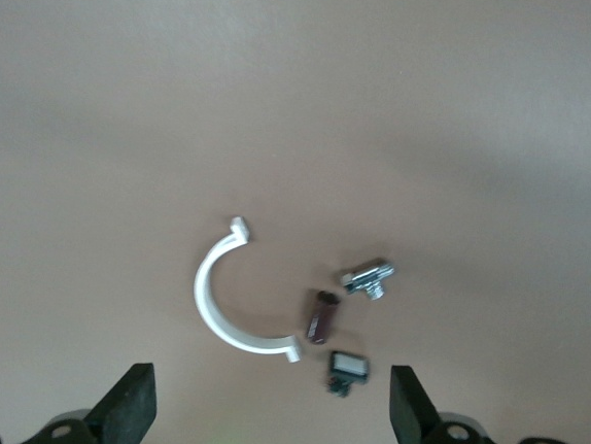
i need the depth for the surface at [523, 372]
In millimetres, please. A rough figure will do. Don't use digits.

five hundred eight millimetres

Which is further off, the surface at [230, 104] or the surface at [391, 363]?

the surface at [391, 363]

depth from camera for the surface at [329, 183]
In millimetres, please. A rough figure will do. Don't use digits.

four hundred forty-seven millimetres

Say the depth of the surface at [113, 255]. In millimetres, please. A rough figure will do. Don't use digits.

five hundred one millimetres

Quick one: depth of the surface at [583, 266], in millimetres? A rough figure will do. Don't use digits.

four hundred fifty-four millimetres

